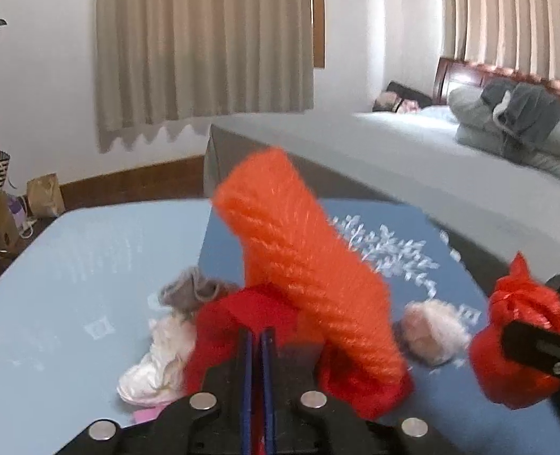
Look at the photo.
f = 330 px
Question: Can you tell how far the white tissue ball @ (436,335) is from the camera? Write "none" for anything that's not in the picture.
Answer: 21.1 centimetres

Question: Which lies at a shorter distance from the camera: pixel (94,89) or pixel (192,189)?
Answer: pixel (94,89)

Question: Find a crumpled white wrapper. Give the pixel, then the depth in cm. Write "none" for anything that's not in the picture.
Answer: (155,364), 18.2 centimetres

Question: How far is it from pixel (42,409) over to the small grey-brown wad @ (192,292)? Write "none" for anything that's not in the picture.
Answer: 15.0 centimetres

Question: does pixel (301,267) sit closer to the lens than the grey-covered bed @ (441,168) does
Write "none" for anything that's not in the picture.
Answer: yes

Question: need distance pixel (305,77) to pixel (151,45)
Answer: 113.0 centimetres

